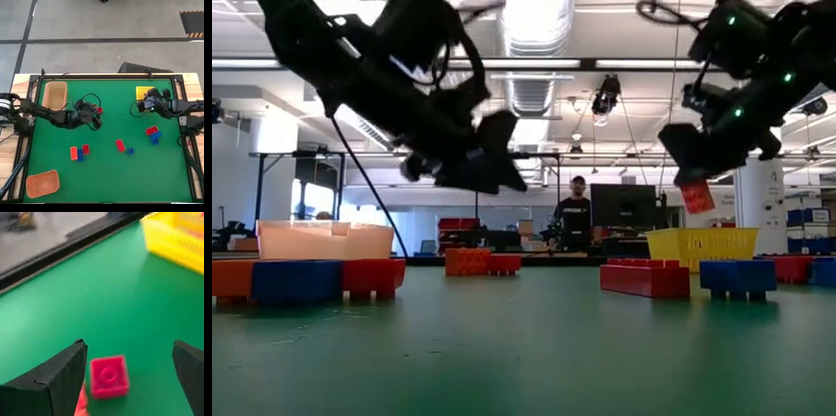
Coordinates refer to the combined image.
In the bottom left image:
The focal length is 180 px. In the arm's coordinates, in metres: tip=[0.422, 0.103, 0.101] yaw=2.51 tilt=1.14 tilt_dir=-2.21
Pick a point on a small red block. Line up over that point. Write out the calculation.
Small red block: at (109, 376)
Where the gripper would land: (122, 406)
Gap right in the picture ~ -0.013 m
Gap up in the picture ~ 0.021 m
Picture right, in the arm's axes = (cos(yaw), sin(yaw)) = (cos(2.51), sin(2.51)) = (-0.807, 0.590)
Picture up, in the arm's axes = (-sin(yaw), cos(yaw)) = (-0.590, -0.807)
Move = gap right * picture right + gap up * picture up = -0.013 * (-0.807, 0.590) + 0.021 * (-0.590, -0.807) = (-0.002, -0.025) m
Goal = tip + move = (0.422, 0.103) + (-0.002, -0.025) = (0.420, 0.078) m
Length of the move = sqrt((-0.002)**2 + (-0.025)**2) = 0.025 m
Lined up to begin with (within 0.02 m)? 0.025 >= 0.02, so no
